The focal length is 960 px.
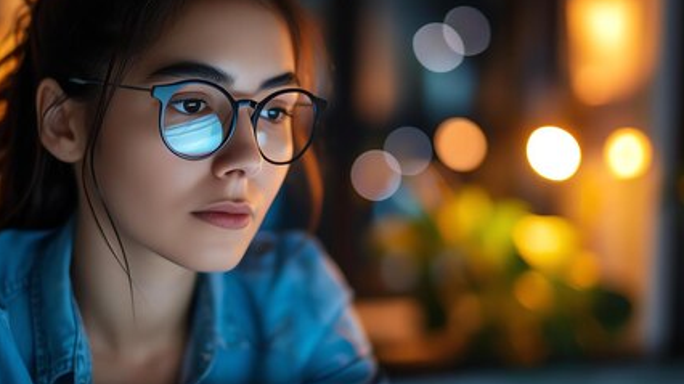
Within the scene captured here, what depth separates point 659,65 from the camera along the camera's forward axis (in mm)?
3868

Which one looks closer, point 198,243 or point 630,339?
point 198,243

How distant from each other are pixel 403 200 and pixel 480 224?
1.66ft

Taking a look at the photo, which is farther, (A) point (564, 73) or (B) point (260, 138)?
(A) point (564, 73)

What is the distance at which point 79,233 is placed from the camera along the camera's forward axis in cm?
108

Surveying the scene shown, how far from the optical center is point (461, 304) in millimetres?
3660

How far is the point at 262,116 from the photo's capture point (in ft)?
3.19

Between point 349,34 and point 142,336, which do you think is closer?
point 142,336

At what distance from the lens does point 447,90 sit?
4.34m

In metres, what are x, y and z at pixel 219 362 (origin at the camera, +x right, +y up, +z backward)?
(-0.14, -0.20, -1.11)

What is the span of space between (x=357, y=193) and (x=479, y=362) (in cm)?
96

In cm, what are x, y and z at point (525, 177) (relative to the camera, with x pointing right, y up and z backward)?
(82, 6, -433)

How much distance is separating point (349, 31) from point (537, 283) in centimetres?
134

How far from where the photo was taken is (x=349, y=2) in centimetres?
410

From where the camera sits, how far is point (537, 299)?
362cm

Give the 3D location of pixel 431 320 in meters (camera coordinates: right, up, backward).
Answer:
(0.34, -0.49, -3.66)

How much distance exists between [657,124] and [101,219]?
322 cm

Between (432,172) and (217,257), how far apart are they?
325cm

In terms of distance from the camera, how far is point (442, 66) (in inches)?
171

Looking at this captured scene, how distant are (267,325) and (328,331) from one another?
8 cm

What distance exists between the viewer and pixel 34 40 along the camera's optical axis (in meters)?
1.10
